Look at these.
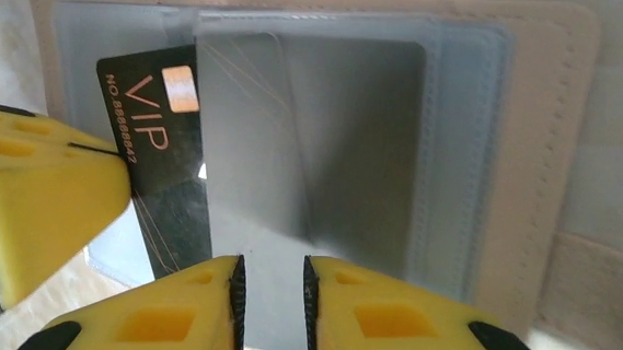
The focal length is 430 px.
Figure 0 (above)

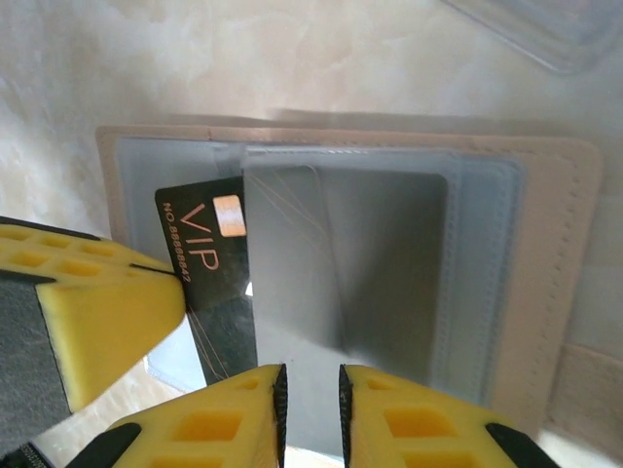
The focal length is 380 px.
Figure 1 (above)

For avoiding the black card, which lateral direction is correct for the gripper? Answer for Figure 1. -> Right
